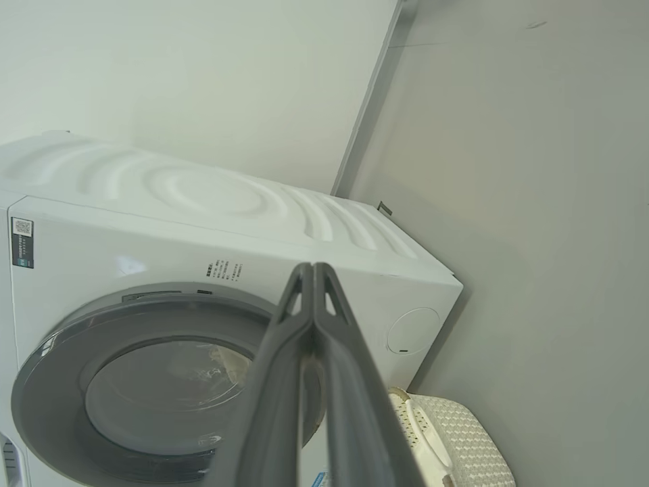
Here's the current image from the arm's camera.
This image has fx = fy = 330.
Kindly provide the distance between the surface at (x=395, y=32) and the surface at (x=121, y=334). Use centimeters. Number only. 106.8
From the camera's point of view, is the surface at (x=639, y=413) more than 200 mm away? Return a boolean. True
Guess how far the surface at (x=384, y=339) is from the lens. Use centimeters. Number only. 57.1
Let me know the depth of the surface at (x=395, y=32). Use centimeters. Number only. 102.3
